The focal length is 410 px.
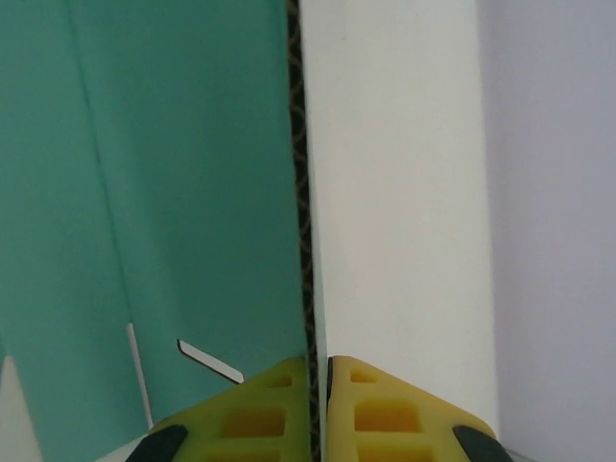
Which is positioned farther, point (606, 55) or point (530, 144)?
point (530, 144)

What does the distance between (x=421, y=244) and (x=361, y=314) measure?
8.8cm

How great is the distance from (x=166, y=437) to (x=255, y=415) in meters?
0.016

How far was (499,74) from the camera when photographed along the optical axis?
387 millimetres

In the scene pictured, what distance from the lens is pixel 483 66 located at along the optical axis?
0.382 meters

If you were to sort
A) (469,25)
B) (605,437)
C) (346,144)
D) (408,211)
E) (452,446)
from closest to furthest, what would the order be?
(452,446), (346,144), (408,211), (469,25), (605,437)

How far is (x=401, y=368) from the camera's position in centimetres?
32.4

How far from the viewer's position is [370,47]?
257 mm

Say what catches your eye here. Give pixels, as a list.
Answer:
- paper box (188, 163)

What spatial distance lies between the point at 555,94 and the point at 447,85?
0.362 ft

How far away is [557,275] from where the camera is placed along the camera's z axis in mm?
416

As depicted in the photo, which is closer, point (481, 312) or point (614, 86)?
point (614, 86)

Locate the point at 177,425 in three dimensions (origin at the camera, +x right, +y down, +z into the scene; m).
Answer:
(-0.020, 0.031, 0.065)

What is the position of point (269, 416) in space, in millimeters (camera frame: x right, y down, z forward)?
(-7, 32, 72)

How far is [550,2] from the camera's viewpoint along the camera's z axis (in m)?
0.340

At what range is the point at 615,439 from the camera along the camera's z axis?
425 millimetres

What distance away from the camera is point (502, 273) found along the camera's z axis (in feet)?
1.482

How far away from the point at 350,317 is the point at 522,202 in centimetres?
25.9
